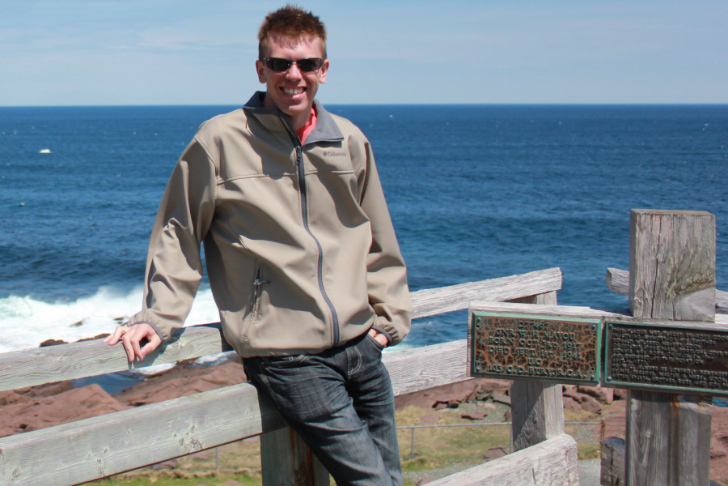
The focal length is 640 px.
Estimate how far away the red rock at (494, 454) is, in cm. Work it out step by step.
Opposite edges: (483, 458), (507, 450)
Actual size ≈ 33.1 cm
Size in the image = √((507 − 483)² + (458 − 450)²) = 25 px
Depth = focal length × actual size / size in the image = 640 × 33.1 / 25 = 847.4 cm
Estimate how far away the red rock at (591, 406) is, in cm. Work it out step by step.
Opposite edges: (581, 405), (600, 405)
Actual size ≈ 35.4 cm
Size in the image = 600 − 581 = 19 px
Depth = focal length × actual size / size in the image = 640 × 35.4 / 19 = 1192.4 cm
